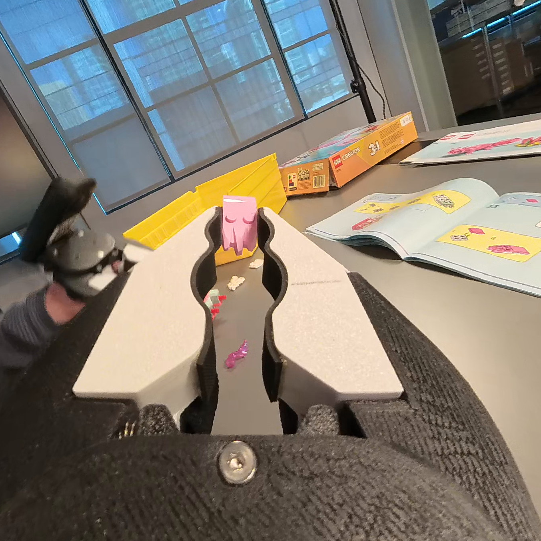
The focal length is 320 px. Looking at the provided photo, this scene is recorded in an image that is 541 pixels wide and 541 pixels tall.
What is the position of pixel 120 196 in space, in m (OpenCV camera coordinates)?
(-1.455, -0.729, 2.904)

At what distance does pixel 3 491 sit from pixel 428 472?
0.066m

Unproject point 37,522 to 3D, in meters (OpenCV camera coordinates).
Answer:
(-0.032, 0.034, 0.045)

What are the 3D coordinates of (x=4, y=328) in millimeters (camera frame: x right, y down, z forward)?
(-285, 59, 325)

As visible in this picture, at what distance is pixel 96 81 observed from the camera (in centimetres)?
258.2

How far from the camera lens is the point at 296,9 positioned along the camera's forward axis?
9.869 feet

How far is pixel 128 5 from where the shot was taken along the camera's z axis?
8.214 feet

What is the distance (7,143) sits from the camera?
1302 millimetres

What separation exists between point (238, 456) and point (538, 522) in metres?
0.046

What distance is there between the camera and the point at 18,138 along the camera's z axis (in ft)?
4.308

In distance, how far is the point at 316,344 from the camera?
0.254 feet

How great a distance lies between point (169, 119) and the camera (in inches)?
113.30

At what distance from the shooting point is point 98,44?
2.511 metres

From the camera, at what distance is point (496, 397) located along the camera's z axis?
0.172 metres

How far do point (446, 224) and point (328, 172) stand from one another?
29.7 centimetres
